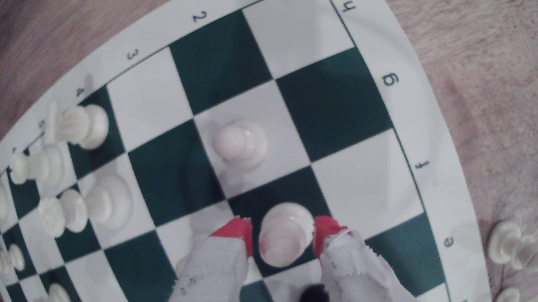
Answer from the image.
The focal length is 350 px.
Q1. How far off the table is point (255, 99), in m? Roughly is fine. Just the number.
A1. 0.00

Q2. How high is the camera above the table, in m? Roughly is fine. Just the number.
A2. 0.14

